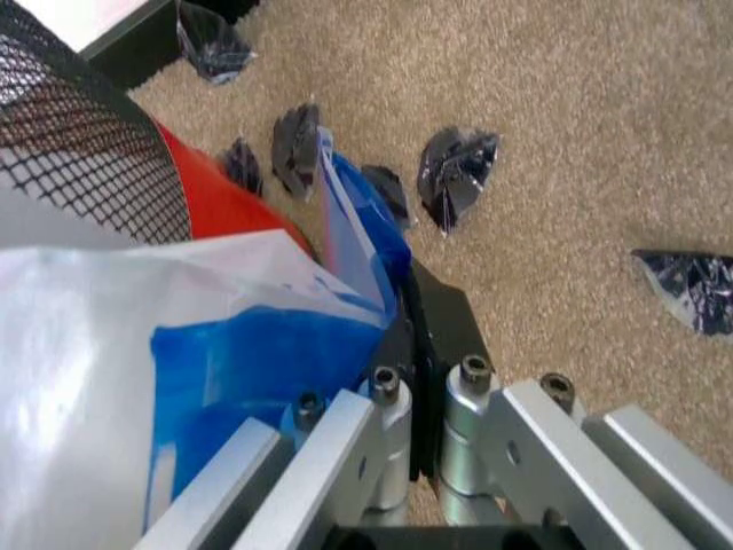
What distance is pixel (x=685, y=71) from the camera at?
The camera is 23.2 cm from pixel (x=685, y=71).
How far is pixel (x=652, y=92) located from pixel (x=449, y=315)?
It's about 22.8 cm.
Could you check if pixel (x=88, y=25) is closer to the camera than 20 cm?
No
